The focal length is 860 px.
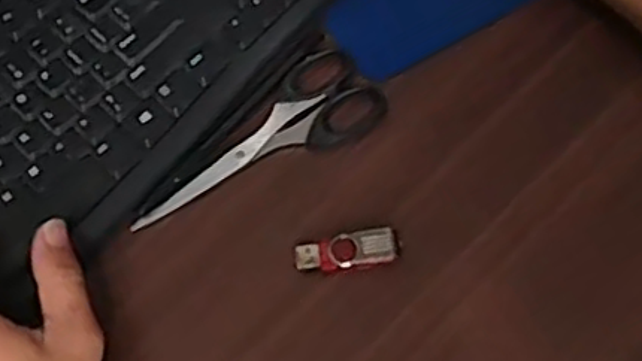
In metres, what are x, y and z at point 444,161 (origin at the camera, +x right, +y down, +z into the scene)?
(0.066, -0.010, 0.465)

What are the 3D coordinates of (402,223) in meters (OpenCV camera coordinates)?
(0.043, 0.023, 0.457)

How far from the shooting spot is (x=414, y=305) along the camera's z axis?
44.1 centimetres

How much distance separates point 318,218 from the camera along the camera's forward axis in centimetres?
46.7

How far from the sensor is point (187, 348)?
1.485ft

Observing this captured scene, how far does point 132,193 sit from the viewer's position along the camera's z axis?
18.76 inches

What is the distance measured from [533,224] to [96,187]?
0.768ft

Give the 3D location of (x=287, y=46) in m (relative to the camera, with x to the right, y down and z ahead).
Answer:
(-0.020, -0.078, 0.506)

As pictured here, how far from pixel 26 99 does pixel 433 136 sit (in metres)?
0.232

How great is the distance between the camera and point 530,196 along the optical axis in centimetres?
44.3

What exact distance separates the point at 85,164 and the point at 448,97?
8.09 inches

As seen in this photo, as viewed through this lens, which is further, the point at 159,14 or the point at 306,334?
the point at 159,14

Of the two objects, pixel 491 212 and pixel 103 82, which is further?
pixel 103 82

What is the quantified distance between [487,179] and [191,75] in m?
0.177

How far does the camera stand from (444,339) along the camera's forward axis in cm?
43.5

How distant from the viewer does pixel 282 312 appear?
45.4cm

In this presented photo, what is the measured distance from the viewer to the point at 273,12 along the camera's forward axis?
50.8 cm

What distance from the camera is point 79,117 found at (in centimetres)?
48.9

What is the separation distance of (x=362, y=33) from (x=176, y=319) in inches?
7.75

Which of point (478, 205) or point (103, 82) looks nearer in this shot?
point (478, 205)

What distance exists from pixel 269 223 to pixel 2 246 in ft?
0.465
